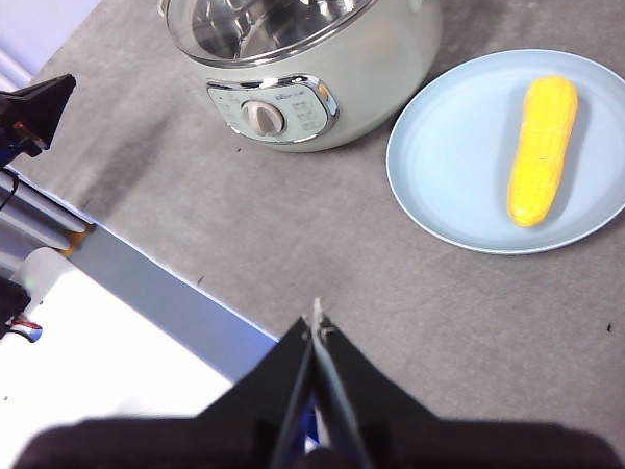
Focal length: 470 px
<question>Of the point at (464,302) and the lid at (270,19), which one is farther from the camera?</question>
<answer>the lid at (270,19)</answer>
<question>What distance is the point at (405,139) from the camera at (centimeters)?</question>
<answer>43.1 cm</answer>
<question>which is deeper the point at (111,190) or the point at (130,391)</question>
<answer>the point at (111,190)</answer>
<question>is the point at (468,381) nearer to camera compared to the point at (179,341)
True or false?</question>
<answer>true</answer>
